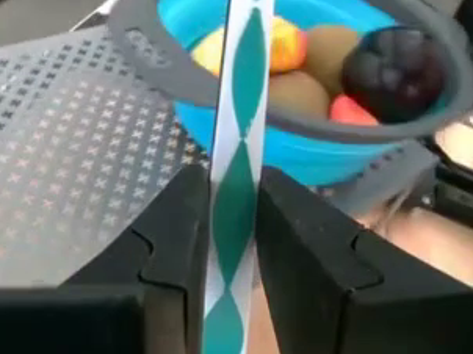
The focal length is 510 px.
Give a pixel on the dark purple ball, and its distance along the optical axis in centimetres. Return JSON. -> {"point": [400, 68], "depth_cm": 27.5}
